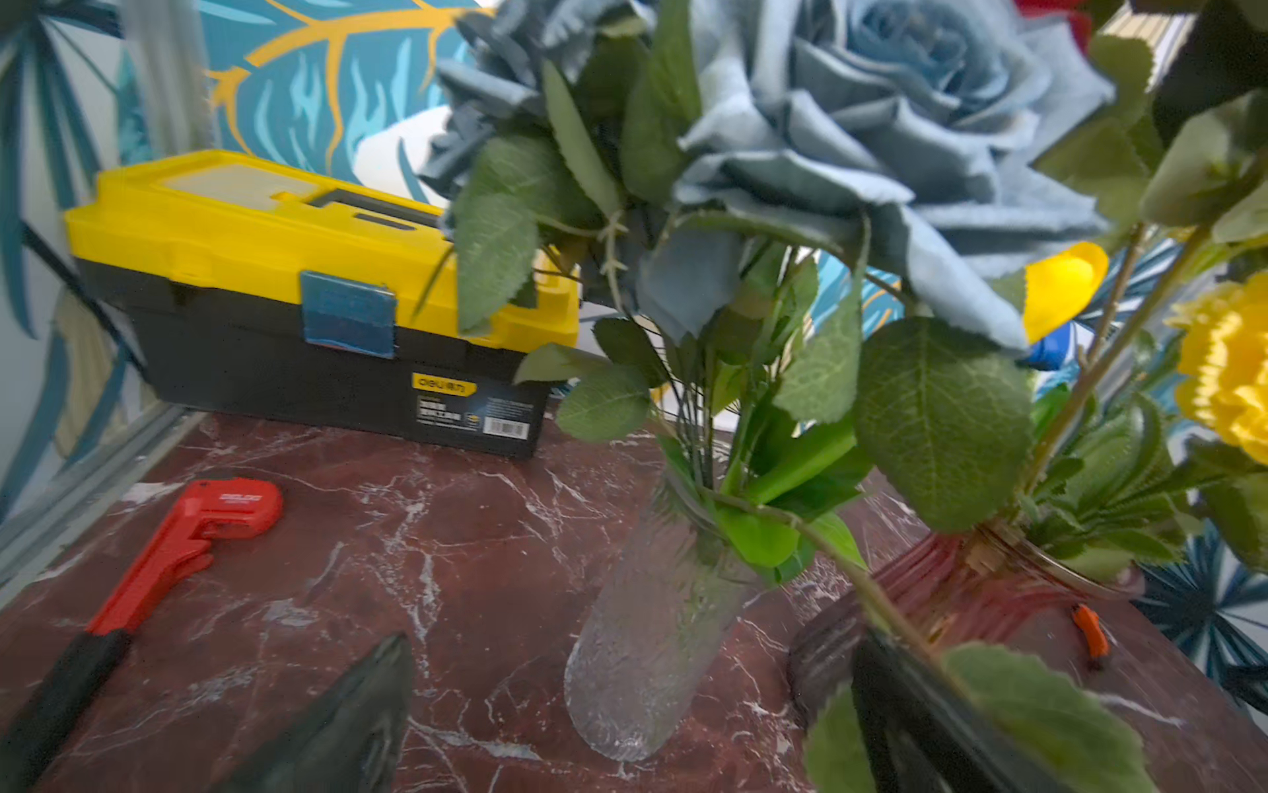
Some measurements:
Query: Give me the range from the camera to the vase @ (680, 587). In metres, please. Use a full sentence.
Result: From the lens, the vase @ (680, 587) is about 0.223 m away.
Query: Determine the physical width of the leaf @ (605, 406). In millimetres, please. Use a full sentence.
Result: The leaf @ (605, 406) measures 42 mm across.
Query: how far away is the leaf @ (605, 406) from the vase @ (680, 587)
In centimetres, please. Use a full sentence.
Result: The distance separating the vase @ (680, 587) and the leaf @ (605, 406) is roughly 9.8 cm.
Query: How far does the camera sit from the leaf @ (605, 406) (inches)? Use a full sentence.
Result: Seen from the camera, the leaf @ (605, 406) lies at a depth of 7.6 in.
